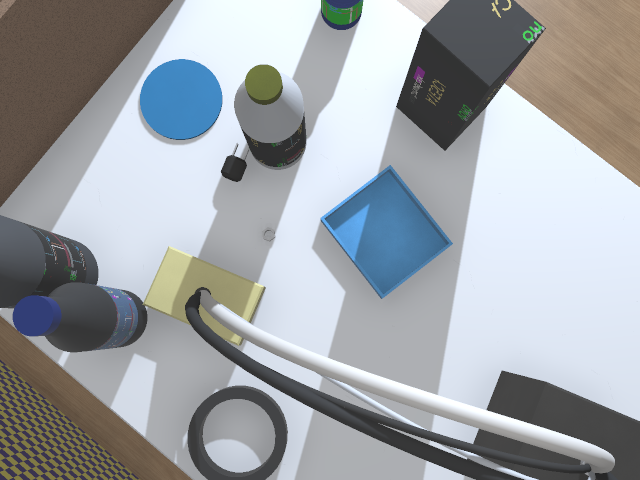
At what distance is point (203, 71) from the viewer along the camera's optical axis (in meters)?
0.80

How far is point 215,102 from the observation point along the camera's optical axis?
2.609 ft

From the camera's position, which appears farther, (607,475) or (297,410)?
(297,410)

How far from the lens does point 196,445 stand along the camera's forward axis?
73.5cm

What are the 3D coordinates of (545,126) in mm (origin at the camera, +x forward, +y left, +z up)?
(795, -242, 122)

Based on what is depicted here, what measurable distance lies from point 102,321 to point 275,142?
0.22 m

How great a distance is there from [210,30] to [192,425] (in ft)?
1.37

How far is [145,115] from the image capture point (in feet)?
2.60

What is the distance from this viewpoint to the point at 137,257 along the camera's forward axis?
781 millimetres

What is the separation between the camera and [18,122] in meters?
0.71

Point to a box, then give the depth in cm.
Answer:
[464, 64], 58.2 cm

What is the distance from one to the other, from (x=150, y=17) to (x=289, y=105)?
0.25 meters

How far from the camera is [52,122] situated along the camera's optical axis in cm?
76.2

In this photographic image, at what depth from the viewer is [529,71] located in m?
1.44

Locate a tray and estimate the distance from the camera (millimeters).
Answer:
[386,231], 780 millimeters

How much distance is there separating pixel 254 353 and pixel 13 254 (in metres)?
0.28

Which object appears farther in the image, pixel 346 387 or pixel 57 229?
pixel 57 229

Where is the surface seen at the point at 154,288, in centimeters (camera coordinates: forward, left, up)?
(74.8, 16.7, -4.9)

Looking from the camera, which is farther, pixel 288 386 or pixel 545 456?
pixel 545 456
